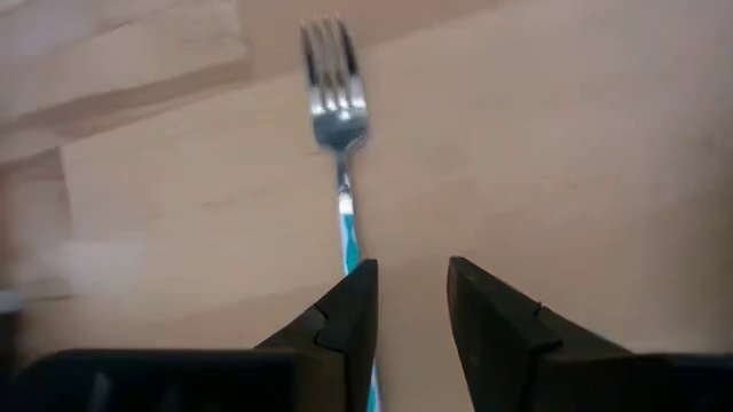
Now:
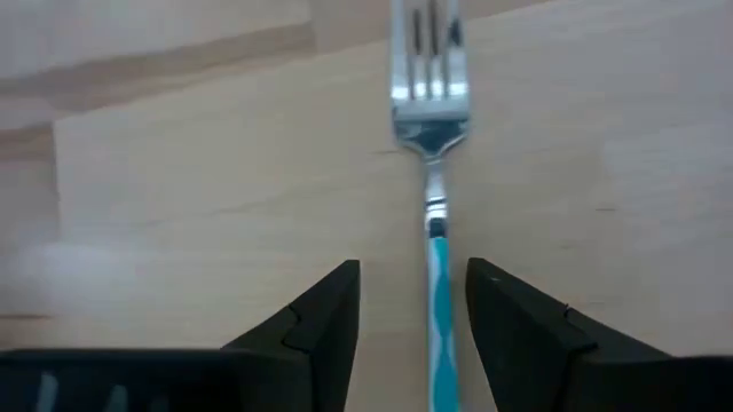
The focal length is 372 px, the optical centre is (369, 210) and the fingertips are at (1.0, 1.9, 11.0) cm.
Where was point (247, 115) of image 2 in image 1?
[207, 133]
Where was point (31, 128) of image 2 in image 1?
[38, 155]
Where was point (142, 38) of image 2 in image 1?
[121, 76]
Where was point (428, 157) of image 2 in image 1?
[338, 155]
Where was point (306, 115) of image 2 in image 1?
[249, 129]
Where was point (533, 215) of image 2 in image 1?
[418, 196]
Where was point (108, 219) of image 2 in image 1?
[110, 220]
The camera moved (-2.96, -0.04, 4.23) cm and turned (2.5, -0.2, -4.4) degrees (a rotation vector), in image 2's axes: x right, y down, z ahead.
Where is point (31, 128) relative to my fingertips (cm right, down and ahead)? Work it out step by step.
Match in image 1: (38, 155)
Lens distortion: small, but there's too little parallax to triangulate reliably
Estimated depth ≈ 14.5 cm
Right of the camera ≈ -13.4 cm
Down from the camera ≈ -3.2 cm
Offset = (right, down, depth) − fingertips = (-13.4, -3.2, 14.5) − (1.0, 1.9, 11.0) = (-14.4, -5.1, 3.5) cm
Between the fingers? no
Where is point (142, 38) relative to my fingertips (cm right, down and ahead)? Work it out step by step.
Match in image 1: (121, 76)
Lens distortion: small
With the camera's turn undone = (121, 76) rotated by (-2.5, 0.2, 4.4) degrees = (137, 76)
Parallax in y = 76 − 38 = 38 px
Pixels from centre = 76 − 210 = -134 px
Depth = (focal length × move down − pixels from centre × move ahead) ÷ parallax = (372 × (-0.04) − (-134) × 4.23) ÷ 38 = (-14.88 − (-566.82)) ÷ 38 = 551.94 ÷ 38 = 14.5 cm
Right of the camera ≈ -9.0 cm
Down from the camera ≈ -6.8 cm
Offset = (right, down, depth) − fingertips = (-9.0, -6.8, 14.5) − (1.0, 1.9, 11.0) = (-10.0, -8.7, 3.5) cm
Between the fingers? no
